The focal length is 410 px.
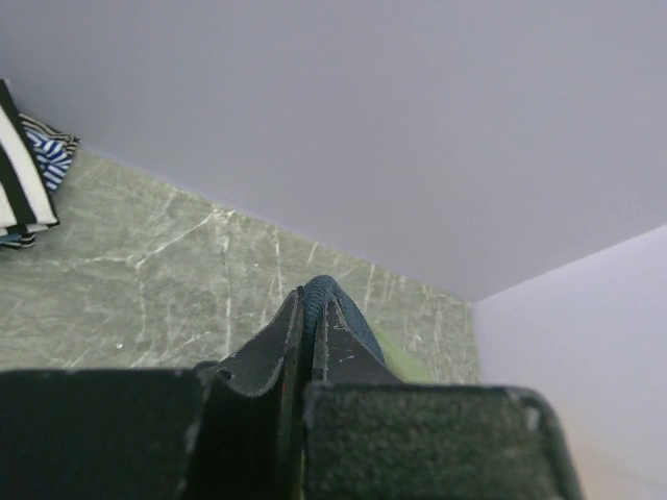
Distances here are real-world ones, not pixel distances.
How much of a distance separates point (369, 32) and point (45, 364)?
532 millimetres

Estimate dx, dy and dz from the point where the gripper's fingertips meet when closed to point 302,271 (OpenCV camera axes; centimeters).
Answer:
(-4.8, 1.7, 60.8)

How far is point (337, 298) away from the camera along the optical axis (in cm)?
14.7

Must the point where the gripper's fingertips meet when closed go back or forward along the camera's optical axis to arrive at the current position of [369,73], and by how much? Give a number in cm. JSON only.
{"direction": "forward", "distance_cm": 36.2}

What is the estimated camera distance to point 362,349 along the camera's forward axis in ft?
0.303

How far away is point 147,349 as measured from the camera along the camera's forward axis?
1.759 feet

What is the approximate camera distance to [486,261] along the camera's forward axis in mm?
897

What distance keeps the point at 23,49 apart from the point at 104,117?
11.0cm

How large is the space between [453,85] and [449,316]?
1.967ft

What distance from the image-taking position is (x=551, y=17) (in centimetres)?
45.3

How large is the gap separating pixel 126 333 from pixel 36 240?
0.163 meters

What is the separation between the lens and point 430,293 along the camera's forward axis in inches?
38.30

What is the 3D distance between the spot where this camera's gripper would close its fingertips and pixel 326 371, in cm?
7.1

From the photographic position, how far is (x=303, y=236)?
0.796 meters

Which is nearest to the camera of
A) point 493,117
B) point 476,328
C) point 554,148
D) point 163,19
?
point 163,19

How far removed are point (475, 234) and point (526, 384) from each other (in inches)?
14.43

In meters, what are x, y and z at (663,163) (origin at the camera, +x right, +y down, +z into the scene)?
(0.527, -0.143, 0.641)

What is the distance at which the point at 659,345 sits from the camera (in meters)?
0.726

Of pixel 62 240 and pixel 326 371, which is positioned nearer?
pixel 326 371

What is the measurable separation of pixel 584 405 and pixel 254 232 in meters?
0.719

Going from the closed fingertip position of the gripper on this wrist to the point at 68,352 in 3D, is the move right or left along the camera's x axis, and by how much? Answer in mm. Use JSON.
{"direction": "left", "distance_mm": 308}

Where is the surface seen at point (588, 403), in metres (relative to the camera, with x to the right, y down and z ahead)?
(0.499, 0.294, 0.786)

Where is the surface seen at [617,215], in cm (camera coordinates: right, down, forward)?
(53.5, -7.0, 75.6)

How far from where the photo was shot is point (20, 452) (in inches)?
1.21

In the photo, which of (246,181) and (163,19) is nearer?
(163,19)

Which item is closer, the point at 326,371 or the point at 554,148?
the point at 326,371

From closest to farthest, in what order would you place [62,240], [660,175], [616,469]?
[62,240] < [660,175] < [616,469]
